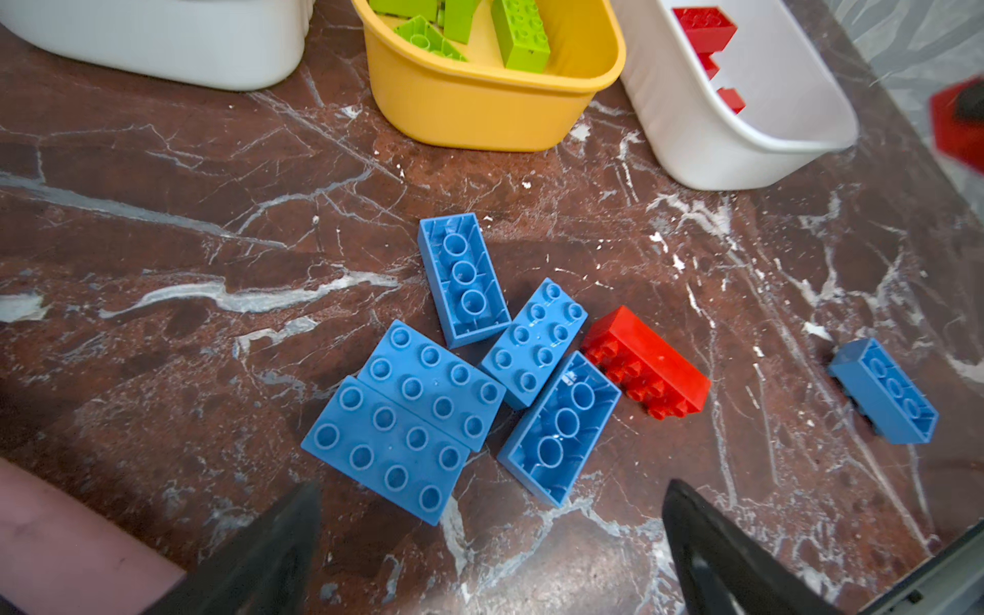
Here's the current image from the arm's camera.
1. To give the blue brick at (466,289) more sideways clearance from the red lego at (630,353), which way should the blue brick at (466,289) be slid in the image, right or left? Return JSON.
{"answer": "left"}
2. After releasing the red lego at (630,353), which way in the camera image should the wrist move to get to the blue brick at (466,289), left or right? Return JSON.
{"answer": "left"}
